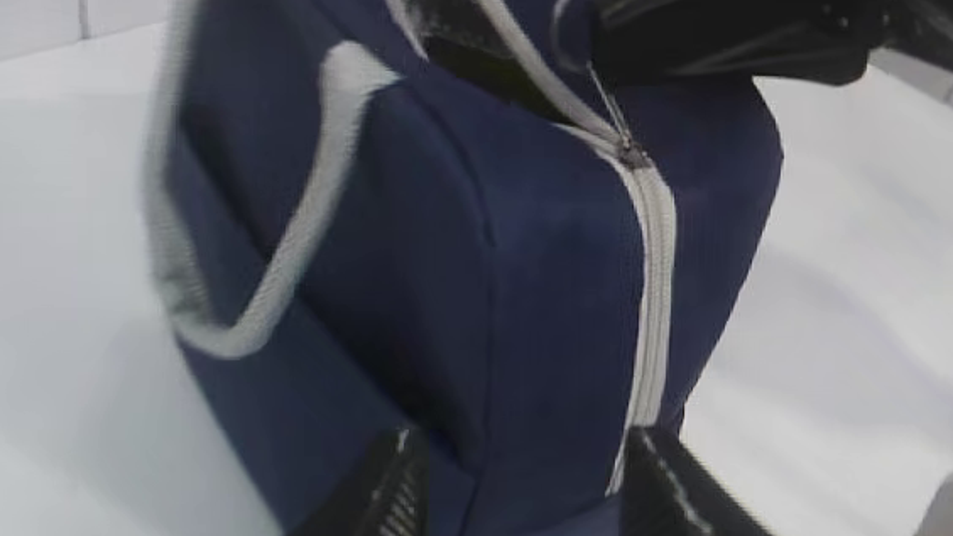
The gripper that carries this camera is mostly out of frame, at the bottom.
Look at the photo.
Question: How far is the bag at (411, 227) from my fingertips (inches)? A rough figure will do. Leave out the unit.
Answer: 4

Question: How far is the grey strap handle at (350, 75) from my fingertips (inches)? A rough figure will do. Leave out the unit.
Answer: 5

